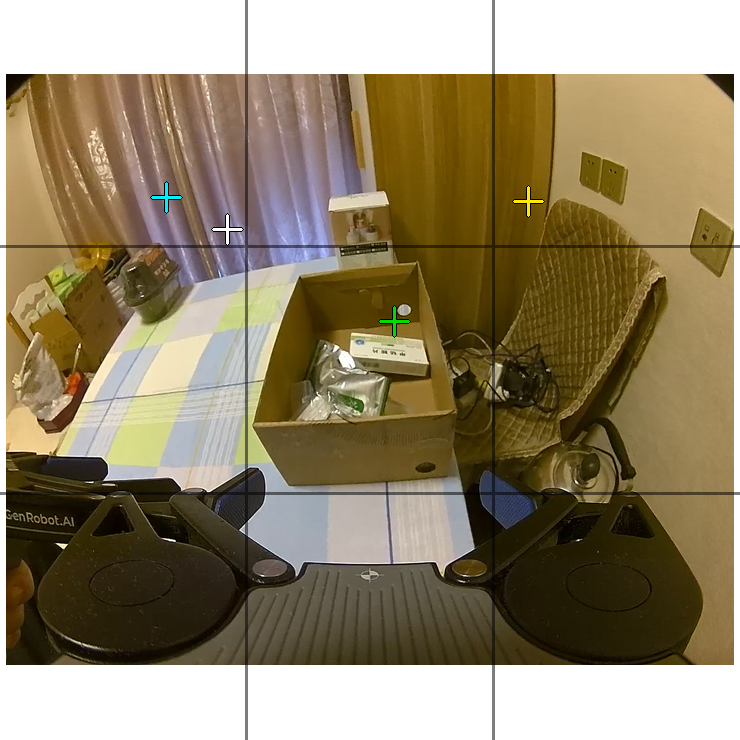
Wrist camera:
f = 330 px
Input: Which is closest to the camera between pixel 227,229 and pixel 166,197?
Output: pixel 166,197
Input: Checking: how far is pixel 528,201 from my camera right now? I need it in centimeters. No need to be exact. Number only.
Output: 78
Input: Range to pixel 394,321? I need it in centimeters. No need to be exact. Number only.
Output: 64
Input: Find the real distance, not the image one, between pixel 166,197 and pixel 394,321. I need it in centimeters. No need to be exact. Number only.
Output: 148
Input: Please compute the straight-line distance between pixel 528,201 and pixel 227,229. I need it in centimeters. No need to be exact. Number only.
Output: 144
